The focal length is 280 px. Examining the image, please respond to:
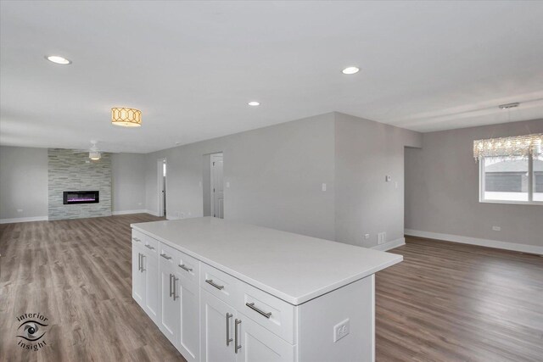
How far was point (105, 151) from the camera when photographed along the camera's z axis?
9977mm

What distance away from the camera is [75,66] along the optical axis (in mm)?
2512

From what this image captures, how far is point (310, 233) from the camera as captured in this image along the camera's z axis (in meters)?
4.60

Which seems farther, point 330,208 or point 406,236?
point 406,236

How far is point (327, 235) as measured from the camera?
170 inches

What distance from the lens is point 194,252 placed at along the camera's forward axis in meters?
1.90

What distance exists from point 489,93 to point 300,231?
324cm

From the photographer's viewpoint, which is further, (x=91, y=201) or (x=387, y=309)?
(x=91, y=201)

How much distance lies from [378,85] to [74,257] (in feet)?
18.2

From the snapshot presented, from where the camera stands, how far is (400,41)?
213cm

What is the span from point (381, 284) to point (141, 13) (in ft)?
12.4

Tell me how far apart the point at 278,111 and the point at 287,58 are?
1.88 m

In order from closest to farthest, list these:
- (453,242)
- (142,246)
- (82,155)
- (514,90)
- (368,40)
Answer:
1. (368,40)
2. (142,246)
3. (514,90)
4. (453,242)
5. (82,155)

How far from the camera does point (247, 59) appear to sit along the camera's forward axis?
240cm

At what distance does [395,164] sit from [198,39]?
15.3 ft

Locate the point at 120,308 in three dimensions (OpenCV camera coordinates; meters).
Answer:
(-1.61, 1.36, 2.96)

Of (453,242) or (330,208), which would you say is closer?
(330,208)

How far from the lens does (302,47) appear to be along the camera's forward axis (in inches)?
86.0

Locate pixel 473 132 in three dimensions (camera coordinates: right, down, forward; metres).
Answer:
(4.13, -0.99, 5.66)

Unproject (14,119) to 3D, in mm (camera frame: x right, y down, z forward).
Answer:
(-4329, -1045, 4660)

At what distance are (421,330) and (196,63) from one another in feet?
10.3

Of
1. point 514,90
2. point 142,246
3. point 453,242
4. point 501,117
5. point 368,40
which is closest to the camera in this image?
point 368,40

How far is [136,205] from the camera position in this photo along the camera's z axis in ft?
36.6
